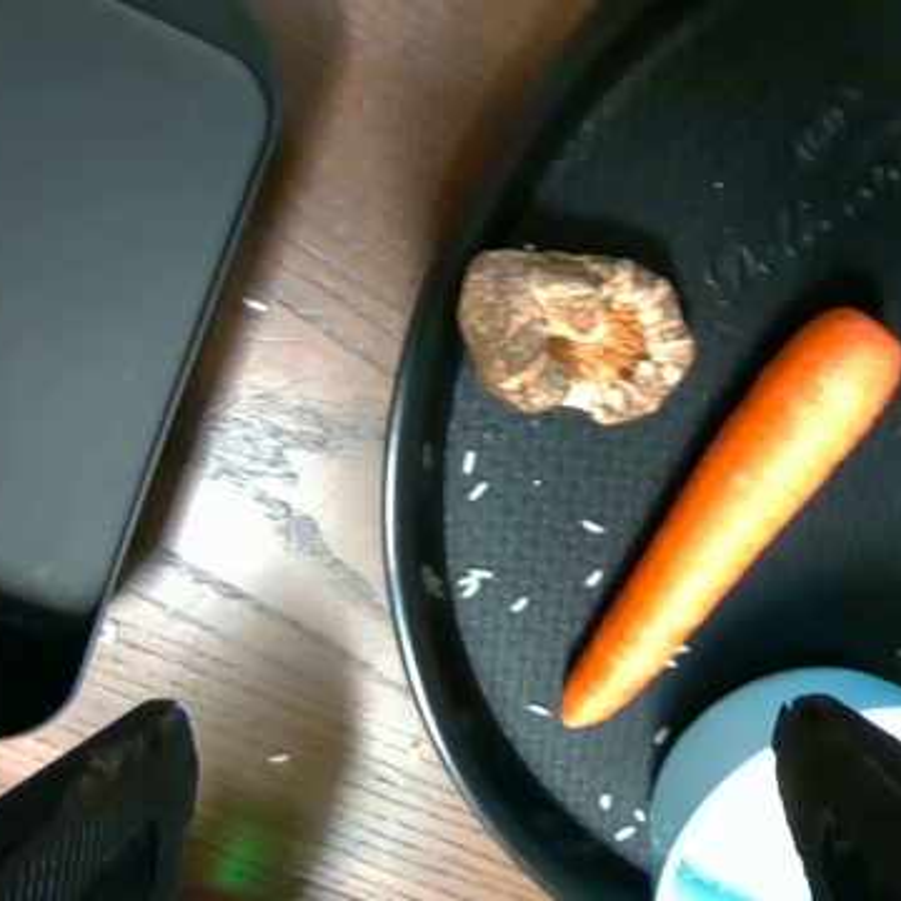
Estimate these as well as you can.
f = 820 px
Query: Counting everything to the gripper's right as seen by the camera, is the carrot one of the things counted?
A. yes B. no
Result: A.
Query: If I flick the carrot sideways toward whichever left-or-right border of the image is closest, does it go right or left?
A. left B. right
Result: B.
